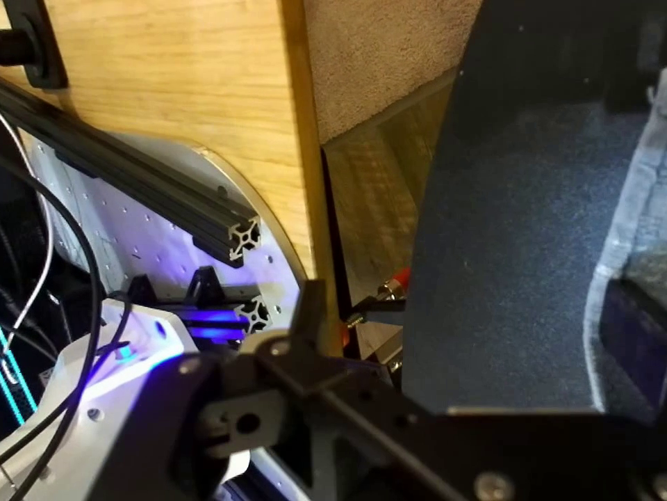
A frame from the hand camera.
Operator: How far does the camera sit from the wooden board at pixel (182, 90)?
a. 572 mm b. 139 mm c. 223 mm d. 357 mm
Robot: d
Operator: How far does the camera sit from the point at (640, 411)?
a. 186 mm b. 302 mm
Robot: a
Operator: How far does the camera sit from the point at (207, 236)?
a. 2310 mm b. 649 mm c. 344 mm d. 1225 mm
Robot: c
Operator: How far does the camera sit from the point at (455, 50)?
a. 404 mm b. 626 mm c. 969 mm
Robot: c
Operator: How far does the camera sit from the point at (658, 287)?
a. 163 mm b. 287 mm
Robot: a
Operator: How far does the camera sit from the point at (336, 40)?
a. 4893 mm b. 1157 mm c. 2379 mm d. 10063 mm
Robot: b
